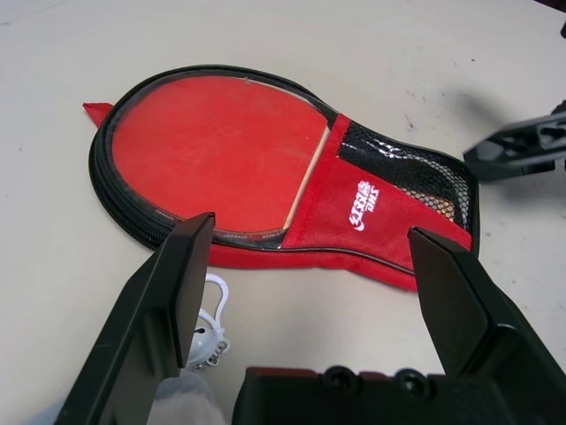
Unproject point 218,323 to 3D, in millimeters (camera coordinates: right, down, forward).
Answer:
(-33, 56, 181)

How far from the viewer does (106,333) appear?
0.230ft

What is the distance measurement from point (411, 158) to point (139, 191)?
0.191 metres

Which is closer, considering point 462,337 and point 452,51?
point 462,337

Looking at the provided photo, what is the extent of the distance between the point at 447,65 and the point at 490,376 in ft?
1.229

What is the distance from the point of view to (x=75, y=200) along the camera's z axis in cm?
20.1

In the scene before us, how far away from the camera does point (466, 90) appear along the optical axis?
0.351 metres

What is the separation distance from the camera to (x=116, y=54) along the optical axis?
11.04 inches

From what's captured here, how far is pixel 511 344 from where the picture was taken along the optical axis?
0.076 m

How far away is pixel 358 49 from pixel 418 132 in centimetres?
12.0

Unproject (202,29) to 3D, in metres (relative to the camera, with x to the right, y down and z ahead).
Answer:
(-0.074, -0.173, 0.323)

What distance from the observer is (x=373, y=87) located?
325mm

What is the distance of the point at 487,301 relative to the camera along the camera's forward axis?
0.082 metres

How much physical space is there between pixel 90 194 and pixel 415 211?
20.0 centimetres

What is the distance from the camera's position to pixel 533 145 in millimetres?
228

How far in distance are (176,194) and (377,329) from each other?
0.456ft

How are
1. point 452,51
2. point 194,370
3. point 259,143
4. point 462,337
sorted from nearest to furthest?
1. point 462,337
2. point 194,370
3. point 259,143
4. point 452,51

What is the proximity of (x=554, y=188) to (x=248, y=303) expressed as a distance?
0.931ft

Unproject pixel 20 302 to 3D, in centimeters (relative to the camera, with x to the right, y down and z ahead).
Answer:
(-12.5, 4.1, 16.6)

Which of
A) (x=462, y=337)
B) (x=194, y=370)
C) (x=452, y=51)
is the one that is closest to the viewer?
(x=462, y=337)

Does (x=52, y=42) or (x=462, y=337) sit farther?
(x=52, y=42)

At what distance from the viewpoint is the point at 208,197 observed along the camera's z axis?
209 millimetres

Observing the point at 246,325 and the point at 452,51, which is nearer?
the point at 246,325
